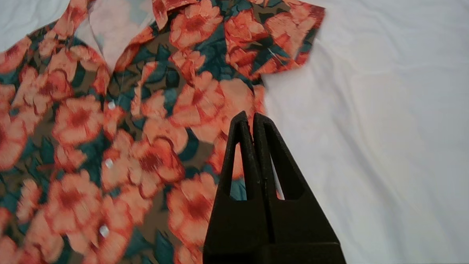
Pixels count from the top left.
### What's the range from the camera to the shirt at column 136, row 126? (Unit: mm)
428 millimeters.

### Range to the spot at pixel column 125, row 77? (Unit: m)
0.460 meters.

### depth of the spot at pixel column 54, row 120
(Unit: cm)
46.8 centimeters.

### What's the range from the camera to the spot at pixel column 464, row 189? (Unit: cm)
31.2 centimeters.

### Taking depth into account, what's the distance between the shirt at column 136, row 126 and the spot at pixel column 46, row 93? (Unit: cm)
22.2 centimeters.

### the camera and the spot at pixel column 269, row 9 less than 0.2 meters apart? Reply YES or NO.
NO.

